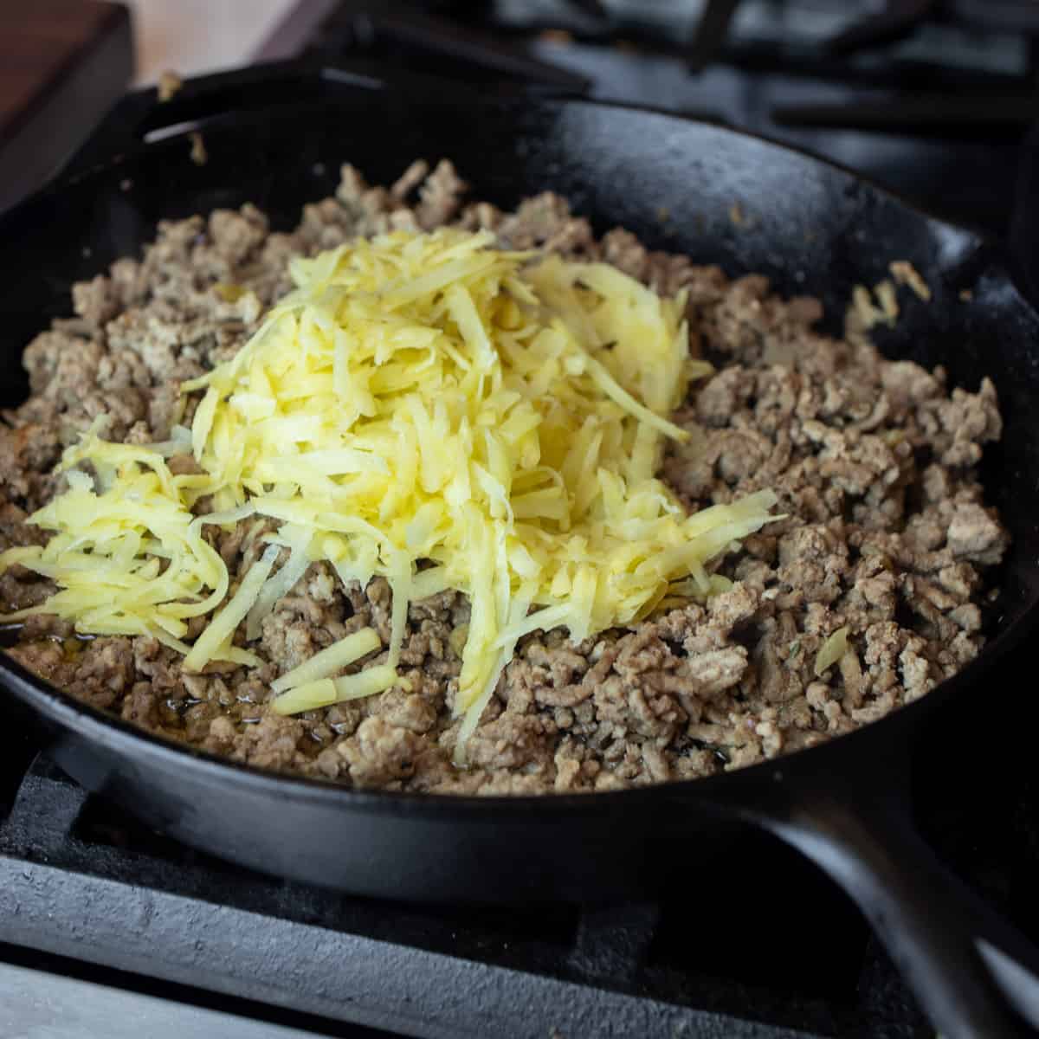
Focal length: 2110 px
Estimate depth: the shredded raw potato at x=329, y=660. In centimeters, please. The depth is 52.2 centimeters.
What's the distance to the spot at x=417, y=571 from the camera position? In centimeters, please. Depth: 53.4 centimeters.
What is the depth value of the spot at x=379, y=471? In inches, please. Its depth is about 21.1 inches.
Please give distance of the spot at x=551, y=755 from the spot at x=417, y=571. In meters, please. My estimate is 0.060 meters.
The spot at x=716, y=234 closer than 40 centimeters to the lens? no
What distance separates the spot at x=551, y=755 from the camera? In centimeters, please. I'd say 51.2 centimeters.
